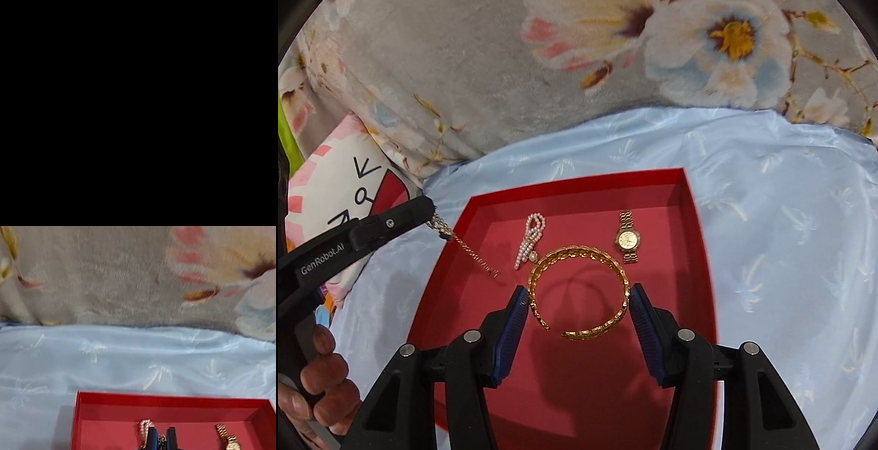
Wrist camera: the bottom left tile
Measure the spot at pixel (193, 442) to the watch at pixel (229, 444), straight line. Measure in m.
0.044 m
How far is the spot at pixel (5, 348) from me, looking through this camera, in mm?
290 mm
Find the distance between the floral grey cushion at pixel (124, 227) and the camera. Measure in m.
0.261 m
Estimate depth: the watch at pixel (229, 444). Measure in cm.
22.9 cm
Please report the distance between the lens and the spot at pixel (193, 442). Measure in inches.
9.5 in
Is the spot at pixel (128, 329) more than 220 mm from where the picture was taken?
yes
